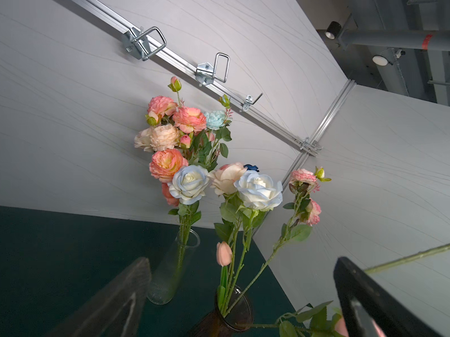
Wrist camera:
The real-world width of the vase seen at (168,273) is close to 6.9 cm.
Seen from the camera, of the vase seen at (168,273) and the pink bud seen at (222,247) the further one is the vase.
